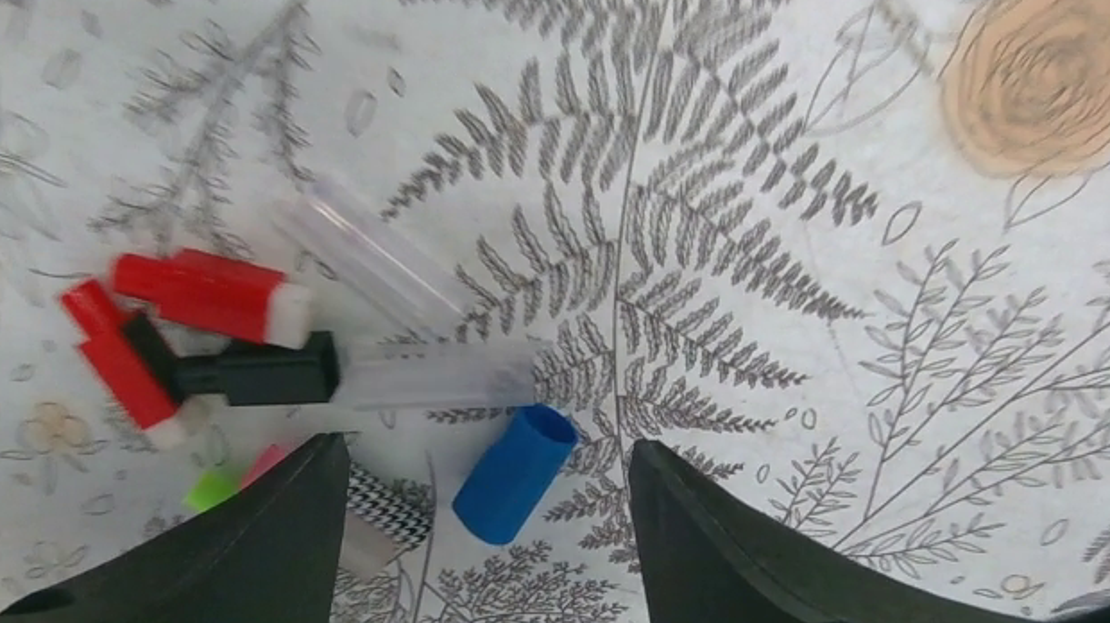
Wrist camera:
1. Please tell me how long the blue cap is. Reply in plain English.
I'd guess 33 mm.
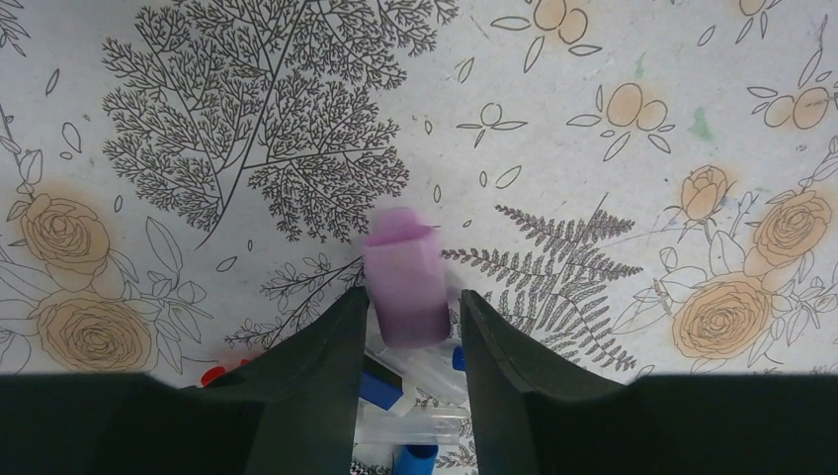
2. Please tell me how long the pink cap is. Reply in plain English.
I'd guess 48 mm.
